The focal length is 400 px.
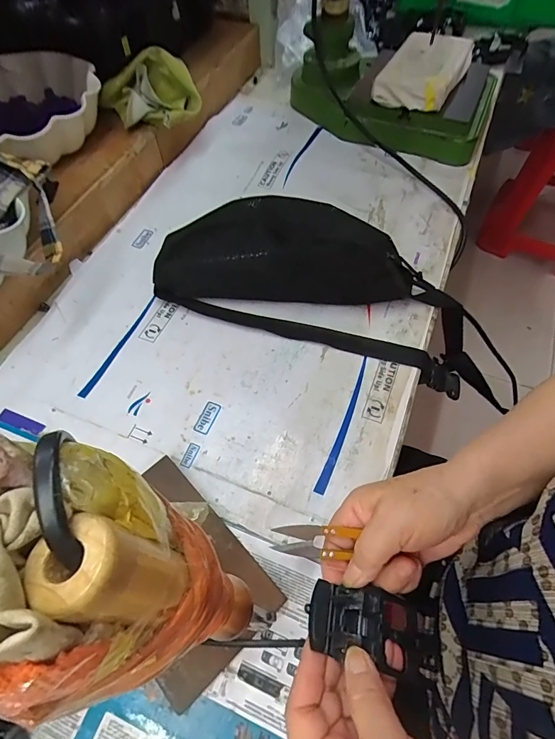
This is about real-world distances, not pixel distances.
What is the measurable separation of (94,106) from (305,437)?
1.679 feet

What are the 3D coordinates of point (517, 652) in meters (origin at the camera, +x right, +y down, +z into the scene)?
(0.147, 0.173, 0.242)

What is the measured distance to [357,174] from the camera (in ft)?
1.87

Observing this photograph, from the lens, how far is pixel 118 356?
42.5cm

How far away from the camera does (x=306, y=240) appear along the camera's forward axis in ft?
1.38

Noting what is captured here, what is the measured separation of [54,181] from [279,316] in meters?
0.34

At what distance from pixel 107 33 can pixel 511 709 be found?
0.82m

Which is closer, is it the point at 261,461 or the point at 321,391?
the point at 261,461

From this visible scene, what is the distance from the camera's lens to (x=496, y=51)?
87.9 cm

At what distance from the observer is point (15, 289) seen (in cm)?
42.9

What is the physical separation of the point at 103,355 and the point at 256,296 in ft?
0.58

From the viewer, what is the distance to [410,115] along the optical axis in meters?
0.59

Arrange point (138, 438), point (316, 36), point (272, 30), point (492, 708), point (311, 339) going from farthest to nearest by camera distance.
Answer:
1. point (272, 30)
2. point (316, 36)
3. point (311, 339)
4. point (138, 438)
5. point (492, 708)

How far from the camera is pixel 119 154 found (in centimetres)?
52.4

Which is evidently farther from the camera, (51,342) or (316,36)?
(316,36)

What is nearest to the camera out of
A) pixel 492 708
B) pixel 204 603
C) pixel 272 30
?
pixel 204 603

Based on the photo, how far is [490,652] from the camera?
27.0 centimetres

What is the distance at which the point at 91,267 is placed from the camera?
501mm

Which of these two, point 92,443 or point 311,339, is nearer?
point 92,443

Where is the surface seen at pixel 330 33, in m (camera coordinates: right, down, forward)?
(0.080, -0.506, 0.596)

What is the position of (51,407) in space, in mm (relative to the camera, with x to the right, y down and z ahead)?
(-227, 38, 397)

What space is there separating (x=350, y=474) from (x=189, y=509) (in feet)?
0.71

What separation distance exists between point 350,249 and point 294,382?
0.15 m
